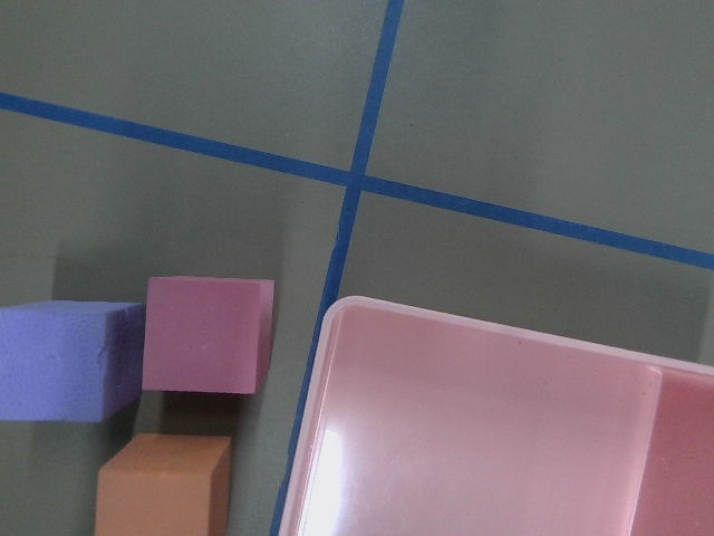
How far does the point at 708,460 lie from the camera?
310mm

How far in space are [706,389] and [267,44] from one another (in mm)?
355

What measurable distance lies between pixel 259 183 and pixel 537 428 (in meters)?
0.248

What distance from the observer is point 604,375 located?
1.153ft

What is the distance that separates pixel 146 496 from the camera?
10.76 inches

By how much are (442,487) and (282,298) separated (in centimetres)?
16.6

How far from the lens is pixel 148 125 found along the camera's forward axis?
0.332m

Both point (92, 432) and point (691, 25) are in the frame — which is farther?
point (691, 25)

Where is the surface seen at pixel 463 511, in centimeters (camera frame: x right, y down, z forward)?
(7.2, 16.6, 34.6)

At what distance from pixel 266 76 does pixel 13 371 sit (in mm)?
226

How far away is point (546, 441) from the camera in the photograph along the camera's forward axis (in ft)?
1.146

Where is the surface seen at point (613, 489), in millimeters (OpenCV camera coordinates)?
(176, 153, 352)

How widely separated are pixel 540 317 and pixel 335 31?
0.235 meters

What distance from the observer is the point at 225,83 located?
0.335 m

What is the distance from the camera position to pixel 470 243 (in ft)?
1.138

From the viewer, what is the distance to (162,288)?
0.902 ft

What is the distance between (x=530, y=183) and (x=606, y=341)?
12.0cm

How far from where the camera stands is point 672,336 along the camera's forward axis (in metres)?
0.357

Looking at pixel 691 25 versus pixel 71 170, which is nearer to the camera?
pixel 71 170

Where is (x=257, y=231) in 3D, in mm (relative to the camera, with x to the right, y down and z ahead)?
(-66, -23, 338)
